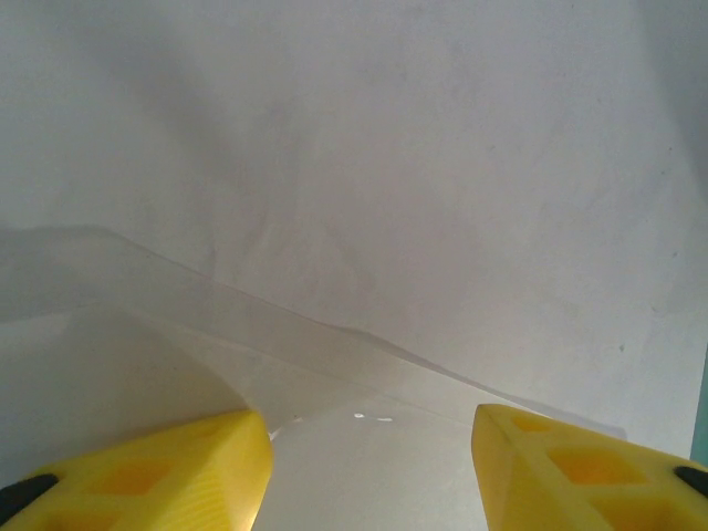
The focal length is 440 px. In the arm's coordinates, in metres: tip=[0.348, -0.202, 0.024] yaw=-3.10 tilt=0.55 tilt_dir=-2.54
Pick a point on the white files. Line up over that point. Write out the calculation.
White files: at (443, 166)
Spot straight below the gripper: (355, 420)
Offset right in the picture ≈ 0.021 m
Offset up in the picture ≈ 0.055 m
Picture right, in the arm's axes = (cos(yaw), sin(yaw)) = (cos(-3.10), sin(-3.10)) = (-0.999, -0.042)
Picture up, in the arm's axes = (-sin(yaw), cos(yaw)) = (0.042, -0.999)
Move = offset right * picture right + offset up * picture up = 0.021 * (-0.999, -0.042) + 0.055 * (0.042, -0.999) = (-0.019, -0.056) m
Goal = tip + move = (0.348, -0.202) + (-0.019, -0.056) = (0.329, -0.258) m
Distance to move = sqrt((-0.019)^2 + (-0.056)^2) = 0.059 m
Lined up before the move (within 0.02 m)? 0.059 >= 0.02, so no
